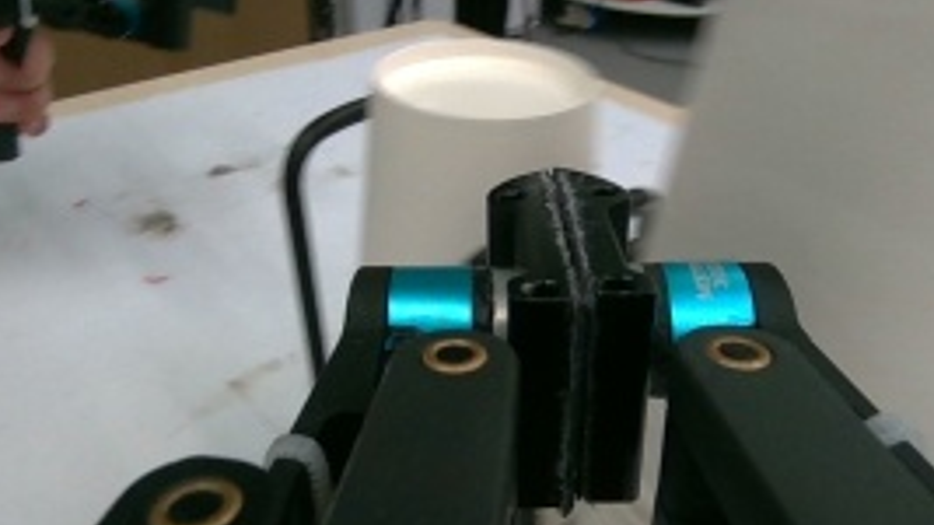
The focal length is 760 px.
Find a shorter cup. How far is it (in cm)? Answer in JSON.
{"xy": [484, 152], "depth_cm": 17.3}
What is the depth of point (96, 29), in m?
0.30
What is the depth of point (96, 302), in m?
0.35
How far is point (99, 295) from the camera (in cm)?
35.5
